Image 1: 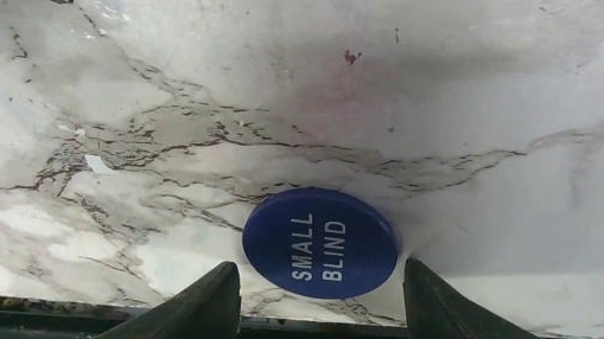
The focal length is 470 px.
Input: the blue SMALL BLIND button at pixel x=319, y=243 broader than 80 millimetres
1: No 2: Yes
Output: 1
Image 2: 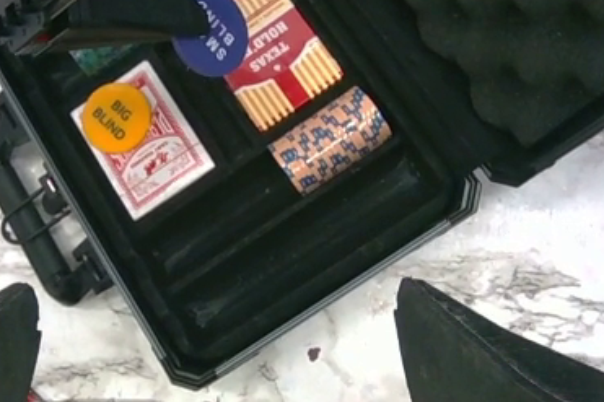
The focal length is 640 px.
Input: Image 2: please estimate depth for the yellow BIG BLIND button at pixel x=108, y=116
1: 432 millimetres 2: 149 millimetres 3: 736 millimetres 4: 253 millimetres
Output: 1
